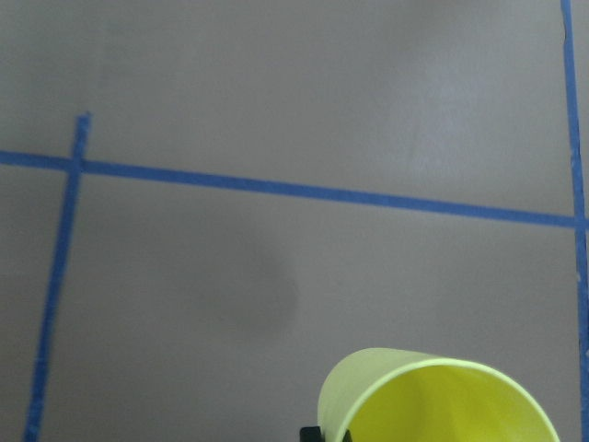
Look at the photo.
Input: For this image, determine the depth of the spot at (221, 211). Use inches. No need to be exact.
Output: ~14 in
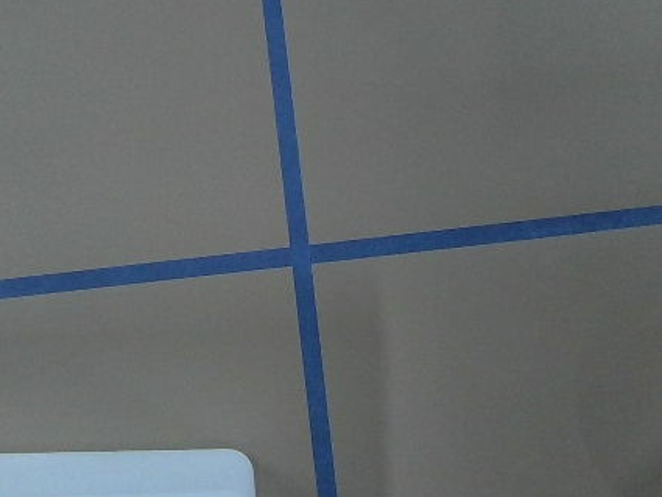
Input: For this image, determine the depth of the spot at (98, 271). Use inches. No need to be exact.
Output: ~15 in
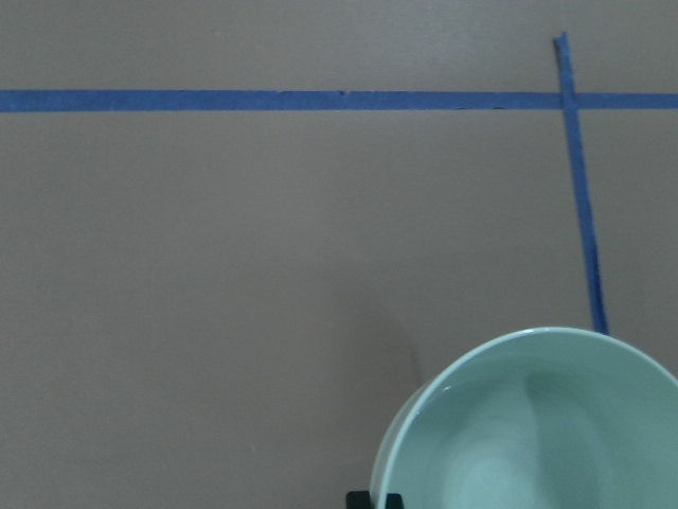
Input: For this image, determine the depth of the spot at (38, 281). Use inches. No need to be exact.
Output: ~8 in
